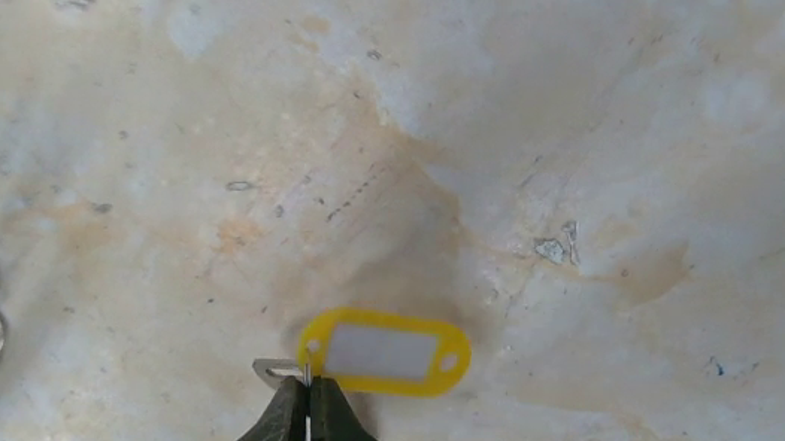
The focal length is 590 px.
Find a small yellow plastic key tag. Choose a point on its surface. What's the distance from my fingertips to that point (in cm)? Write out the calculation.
Where the fingertips would meet: at (313, 388), depth: about 14.9 cm
Small yellow plastic key tag: at (376, 352), depth: about 17.0 cm
Forward = object depth - fingertip depth = 17.0 - 14.9 = 2.1 cm
Right of the fingertips: about 1.8 cm
Down from the fingertips: about -0.8 cm
Total distance = sqrt(forward^2 + right^2 + down^2) = sqrt(2.1^2 + 1.8^2 + (-0.8)^2) = 2.9 cm
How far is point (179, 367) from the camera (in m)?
0.19
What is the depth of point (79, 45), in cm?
15.3
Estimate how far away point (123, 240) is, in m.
0.17
